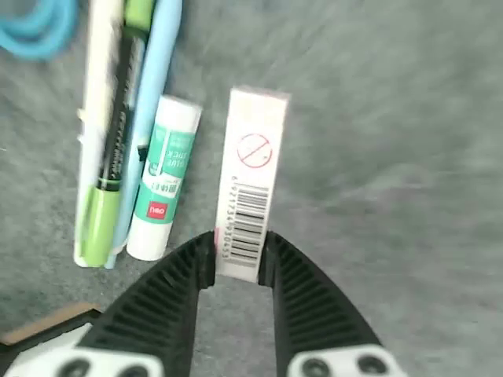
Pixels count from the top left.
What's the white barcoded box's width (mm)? About 18 millimeters
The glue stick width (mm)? About 19 millimeters
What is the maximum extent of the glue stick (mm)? About 86 millimeters
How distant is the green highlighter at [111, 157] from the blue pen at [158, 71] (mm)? About 47 millimeters
